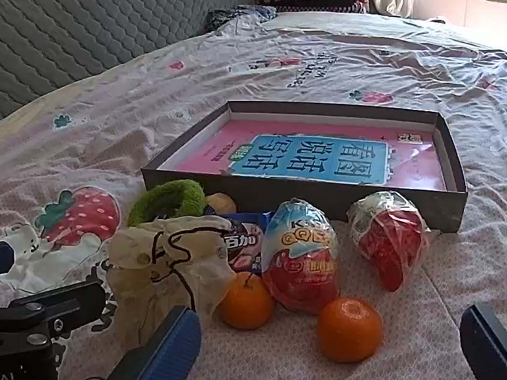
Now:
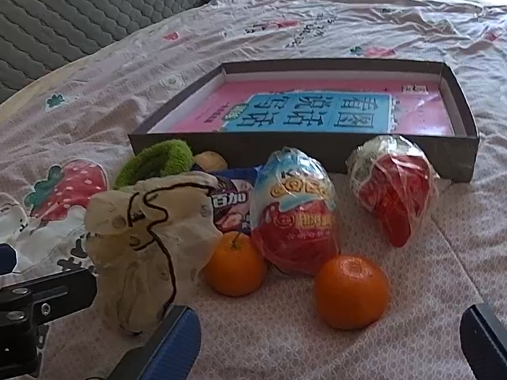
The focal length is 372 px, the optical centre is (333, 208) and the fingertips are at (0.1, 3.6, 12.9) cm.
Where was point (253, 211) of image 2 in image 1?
[264, 255]
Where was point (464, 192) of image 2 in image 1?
[451, 242]
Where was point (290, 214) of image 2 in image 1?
[299, 261]
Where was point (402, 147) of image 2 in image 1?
[398, 202]
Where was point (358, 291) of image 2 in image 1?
[356, 330]
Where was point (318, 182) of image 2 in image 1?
[323, 232]
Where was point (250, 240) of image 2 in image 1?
[261, 281]
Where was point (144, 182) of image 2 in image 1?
[164, 222]
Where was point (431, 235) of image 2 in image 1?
[420, 281]
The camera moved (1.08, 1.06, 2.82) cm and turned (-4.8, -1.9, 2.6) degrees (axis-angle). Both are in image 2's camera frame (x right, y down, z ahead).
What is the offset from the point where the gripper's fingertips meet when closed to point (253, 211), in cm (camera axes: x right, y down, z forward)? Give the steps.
In image 1: (264, 255)
Lens distortion: small
Corrected for the turn = (264, 255) rotated by (4.8, 1.9, -2.6) degrees = (279, 226)
Disparity in x = 279 − 253 = 26 px
Pixels from centre = 279 − 333 = -54 px
Depth = (focal length × move right − pixels from centre × move ahead) / disparity = (372 × 1.08 − (-54) × 2.82) / 26 = (401.76 − (-152.28)) / 26 = 554.04 / 26 = 21.3 cm
Right of the camera = (x − centre x) × depth / focal length = (253 − 333) × 21.3 / 372 = -4.6 cm
Down from the camera = (y − centre y) × depth / focal length = (211 − 208) × 21.3 / 372 = 0.2 cm
From the fingertips = (right, down, depth) − fingertips = (-4.6, 0.2, 21.3) − (0.1, 3.6, 12.9) = (-4.7, -3.4, 8.4) cm
Is that point where the fingertips would close? no
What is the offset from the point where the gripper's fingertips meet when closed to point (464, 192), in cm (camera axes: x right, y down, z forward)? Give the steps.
In image 1: (451, 242)
Lens distortion: too large to triangulate
Depth ≈ 26.7 cm
Right of the camera ≈ 9.9 cm
Down from the camera ≈ -1.2 cm
From the fingertips = (right, down, depth) − fingertips = (9.9, -1.2, 26.7) − (0.1, 3.6, 12.9) = (9.8, -4.8, 13.8) cm
Is that point where the fingertips would close? no
